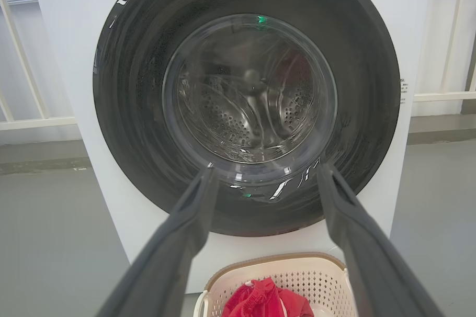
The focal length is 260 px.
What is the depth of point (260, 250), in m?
0.538
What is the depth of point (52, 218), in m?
0.876
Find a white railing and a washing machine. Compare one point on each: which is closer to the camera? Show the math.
White railing: pixel (60, 121), depth ≈ 122.1 cm
Washing machine: pixel (235, 47), depth ≈ 40.5 cm
Comparison: 40.5 < 122.1
Closer: washing machine
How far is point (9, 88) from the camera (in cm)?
115.9
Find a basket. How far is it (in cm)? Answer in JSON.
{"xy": [307, 272], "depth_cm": 53.3}
